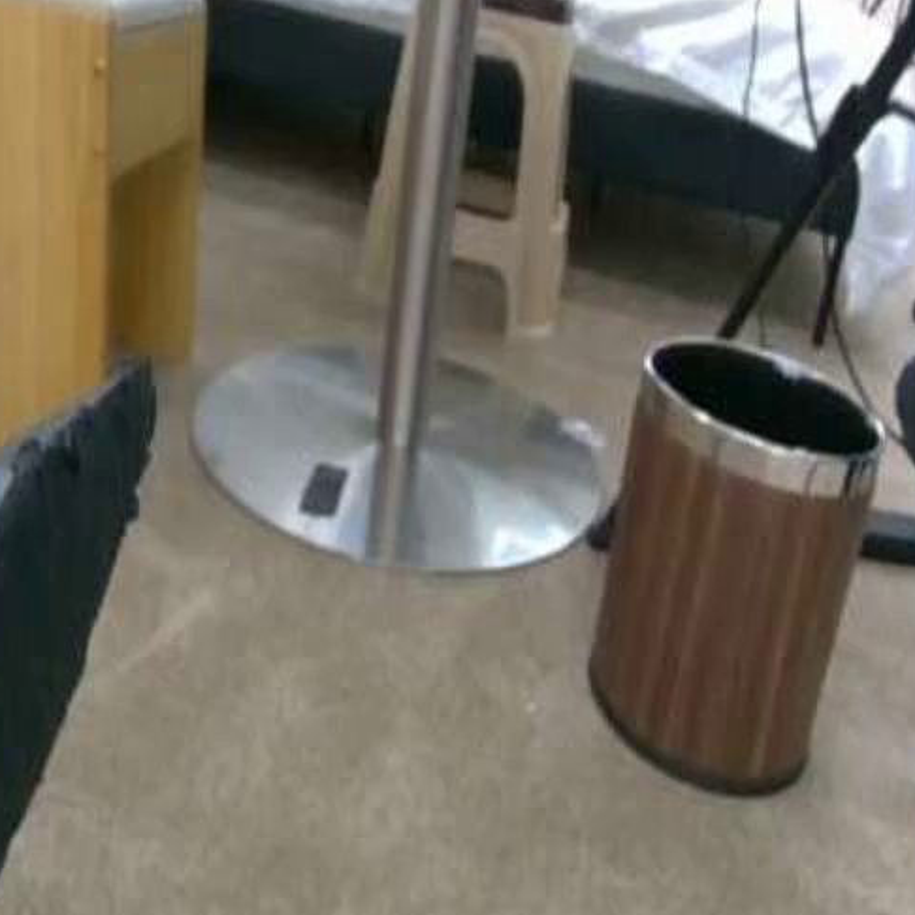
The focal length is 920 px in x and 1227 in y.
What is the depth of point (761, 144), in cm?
198.5
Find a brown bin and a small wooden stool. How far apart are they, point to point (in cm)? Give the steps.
Brown bin: pixel (754, 460), depth ≈ 76.8 cm
Small wooden stool: pixel (44, 59), depth ≈ 96.4 cm
Offset across the image ≈ 75.0 cm
Depth offset = 96.4 − 76.8 = 19.6 cm
Total distance = √(offset across the image² + depth offset²) = √(75.0² + 19.6²) = 77.5 cm
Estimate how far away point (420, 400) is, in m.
1.260
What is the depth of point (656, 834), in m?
0.791
